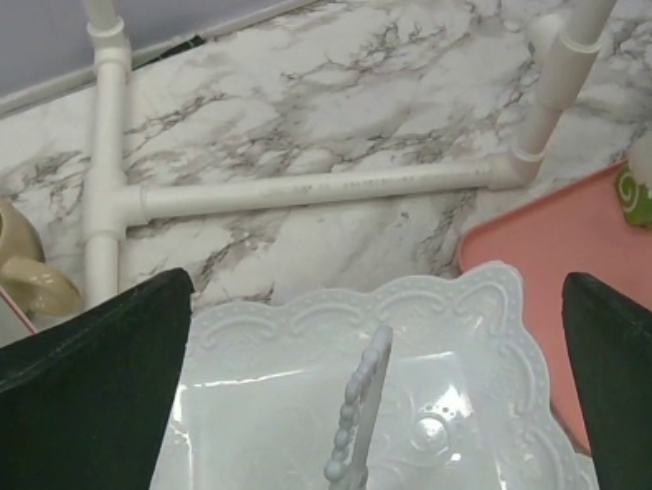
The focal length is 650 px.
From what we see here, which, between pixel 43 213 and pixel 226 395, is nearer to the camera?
pixel 226 395

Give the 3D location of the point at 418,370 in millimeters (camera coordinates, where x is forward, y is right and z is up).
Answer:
(234, 34, -45)

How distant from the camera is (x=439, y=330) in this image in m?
0.241

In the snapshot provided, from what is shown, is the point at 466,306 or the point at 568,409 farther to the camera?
the point at 568,409

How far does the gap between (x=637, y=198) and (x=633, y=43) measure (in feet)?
0.863

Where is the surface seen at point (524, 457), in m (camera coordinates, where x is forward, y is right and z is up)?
(0.215, 0.067, -0.072)

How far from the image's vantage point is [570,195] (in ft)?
1.924

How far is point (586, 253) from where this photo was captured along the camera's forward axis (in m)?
0.555

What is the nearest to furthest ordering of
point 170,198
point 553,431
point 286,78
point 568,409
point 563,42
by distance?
point 553,431 < point 563,42 < point 568,409 < point 170,198 < point 286,78

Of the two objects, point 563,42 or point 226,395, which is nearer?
point 226,395

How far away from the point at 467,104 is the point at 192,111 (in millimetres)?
274

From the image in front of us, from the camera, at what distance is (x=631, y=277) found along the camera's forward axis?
0.542m

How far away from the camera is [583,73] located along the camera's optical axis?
462 millimetres

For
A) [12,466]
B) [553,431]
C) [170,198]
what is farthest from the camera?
[170,198]

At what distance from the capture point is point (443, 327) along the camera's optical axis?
242mm

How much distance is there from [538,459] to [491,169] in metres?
0.390

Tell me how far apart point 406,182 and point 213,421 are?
37.3 cm

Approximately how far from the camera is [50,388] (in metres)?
0.096

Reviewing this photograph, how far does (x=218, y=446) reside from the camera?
8.82 inches

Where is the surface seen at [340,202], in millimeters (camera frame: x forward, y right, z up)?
(582, 14, 39)

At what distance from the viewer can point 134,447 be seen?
0.125 m

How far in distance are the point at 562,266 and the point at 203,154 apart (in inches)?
13.36

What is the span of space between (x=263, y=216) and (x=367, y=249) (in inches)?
3.76
